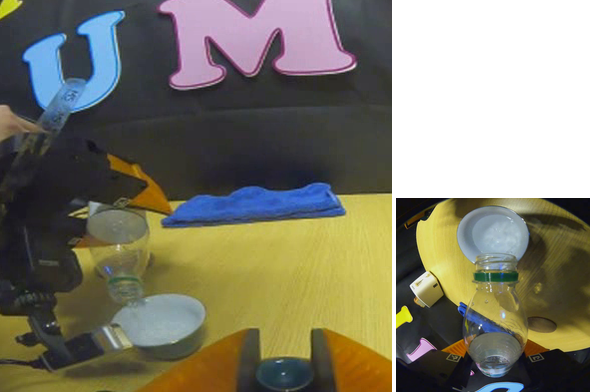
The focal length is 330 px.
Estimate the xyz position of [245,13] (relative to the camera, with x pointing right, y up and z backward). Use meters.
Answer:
(0.074, 0.439, -0.569)

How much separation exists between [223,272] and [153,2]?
2.261 ft

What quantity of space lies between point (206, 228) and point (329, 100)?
0.384 m

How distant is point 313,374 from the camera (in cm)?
9.0

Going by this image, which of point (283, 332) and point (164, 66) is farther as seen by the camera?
point (164, 66)

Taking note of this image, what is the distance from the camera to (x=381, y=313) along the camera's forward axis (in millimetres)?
256

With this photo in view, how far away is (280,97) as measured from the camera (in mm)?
608

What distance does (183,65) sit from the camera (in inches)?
25.53

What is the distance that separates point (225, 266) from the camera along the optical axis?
17.69 inches

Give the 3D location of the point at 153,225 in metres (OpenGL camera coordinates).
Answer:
(-0.097, -0.073, -0.704)

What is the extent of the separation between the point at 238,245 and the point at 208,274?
0.334 feet

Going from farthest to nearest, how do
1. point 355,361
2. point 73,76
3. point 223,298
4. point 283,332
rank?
point 73,76 > point 223,298 > point 283,332 > point 355,361

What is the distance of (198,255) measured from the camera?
1.662 feet

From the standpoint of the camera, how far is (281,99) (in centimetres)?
60.9

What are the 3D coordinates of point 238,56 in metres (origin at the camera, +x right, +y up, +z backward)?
(0.071, 0.329, -0.601)

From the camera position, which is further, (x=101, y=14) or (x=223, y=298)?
(x=101, y=14)

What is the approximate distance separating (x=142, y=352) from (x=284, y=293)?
0.183 m

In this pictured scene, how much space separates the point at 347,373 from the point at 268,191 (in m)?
0.641

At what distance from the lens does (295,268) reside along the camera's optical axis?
0.403m

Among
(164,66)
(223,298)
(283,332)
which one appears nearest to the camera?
(283,332)

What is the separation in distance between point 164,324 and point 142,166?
1.881 ft

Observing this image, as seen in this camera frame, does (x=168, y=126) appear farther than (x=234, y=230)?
Yes

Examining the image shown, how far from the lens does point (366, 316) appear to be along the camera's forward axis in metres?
0.260
